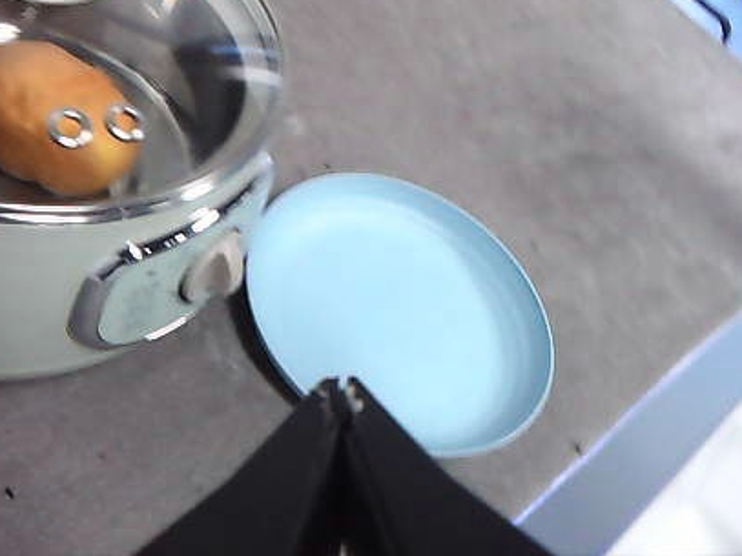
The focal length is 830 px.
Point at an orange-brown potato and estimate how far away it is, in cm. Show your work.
Location: (44, 119)
Endpoints: (14, 175), (78, 58)
Size in the image = √((78 - 14)² + (175 - 58)²) = 133 px
Actual size ≈ 6.4 cm
Distance = focal length × actual size / size in the image = 830 × 6.4 / 133 = 39.9 cm
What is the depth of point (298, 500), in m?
0.091
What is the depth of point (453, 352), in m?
0.501
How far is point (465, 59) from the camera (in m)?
0.735
